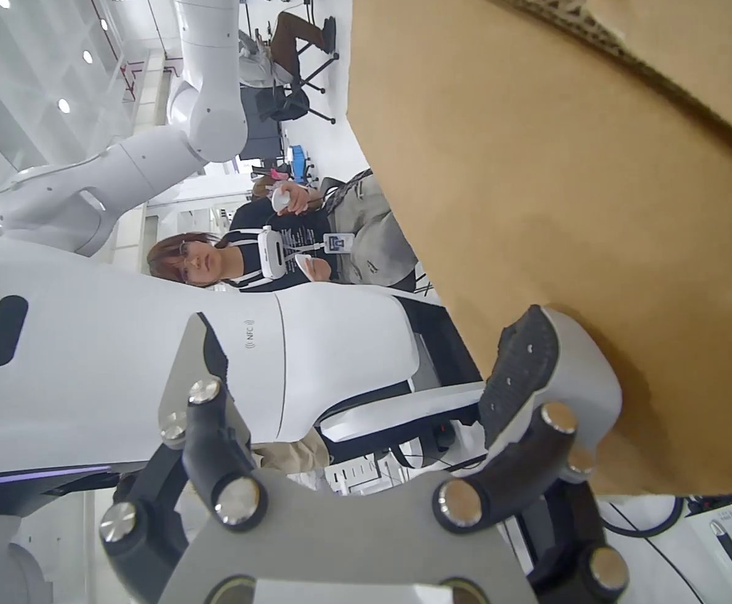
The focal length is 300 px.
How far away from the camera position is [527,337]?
0.085 metres

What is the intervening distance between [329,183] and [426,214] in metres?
1.042

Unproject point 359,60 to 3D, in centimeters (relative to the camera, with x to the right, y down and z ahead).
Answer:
(-0.5, -16.5, 19.1)

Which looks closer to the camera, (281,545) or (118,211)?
(281,545)

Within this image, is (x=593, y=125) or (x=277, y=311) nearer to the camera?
(x=593, y=125)

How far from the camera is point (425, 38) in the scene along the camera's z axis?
122 millimetres

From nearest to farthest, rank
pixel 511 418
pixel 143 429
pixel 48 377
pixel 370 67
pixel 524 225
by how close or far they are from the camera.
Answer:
pixel 511 418 < pixel 524 225 < pixel 370 67 < pixel 48 377 < pixel 143 429

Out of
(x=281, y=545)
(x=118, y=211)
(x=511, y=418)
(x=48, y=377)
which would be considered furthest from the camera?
(x=118, y=211)

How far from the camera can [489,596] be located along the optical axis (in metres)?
0.045

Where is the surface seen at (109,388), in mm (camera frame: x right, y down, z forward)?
(-251, 85, 271)

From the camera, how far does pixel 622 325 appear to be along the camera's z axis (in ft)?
0.252

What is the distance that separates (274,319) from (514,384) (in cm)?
33.2

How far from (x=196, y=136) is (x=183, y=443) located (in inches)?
20.35

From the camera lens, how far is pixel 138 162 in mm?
426

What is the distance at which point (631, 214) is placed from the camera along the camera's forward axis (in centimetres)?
6.7

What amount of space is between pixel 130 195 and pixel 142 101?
255.26 inches

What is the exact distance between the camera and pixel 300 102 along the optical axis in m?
2.719

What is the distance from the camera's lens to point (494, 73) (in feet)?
0.307

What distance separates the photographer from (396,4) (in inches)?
5.30

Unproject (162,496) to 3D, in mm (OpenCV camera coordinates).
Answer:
(-51, 49, 69)

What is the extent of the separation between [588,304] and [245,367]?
13.32 inches

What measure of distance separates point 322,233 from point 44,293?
33.62 inches

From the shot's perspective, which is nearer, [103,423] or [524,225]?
[524,225]
